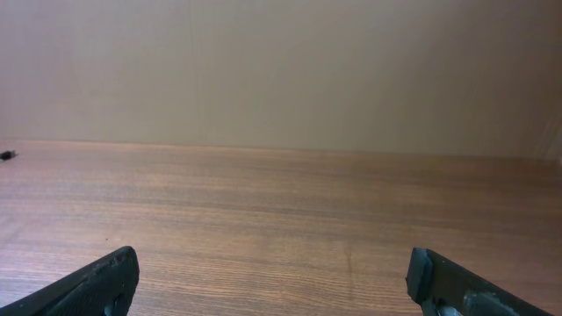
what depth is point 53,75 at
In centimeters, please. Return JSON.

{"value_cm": 61}

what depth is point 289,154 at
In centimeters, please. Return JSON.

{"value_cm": 60}

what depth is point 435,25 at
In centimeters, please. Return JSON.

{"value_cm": 50}

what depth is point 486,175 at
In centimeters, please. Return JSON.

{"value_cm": 52}

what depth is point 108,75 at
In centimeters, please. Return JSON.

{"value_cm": 60}

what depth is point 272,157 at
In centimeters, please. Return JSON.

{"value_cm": 59}

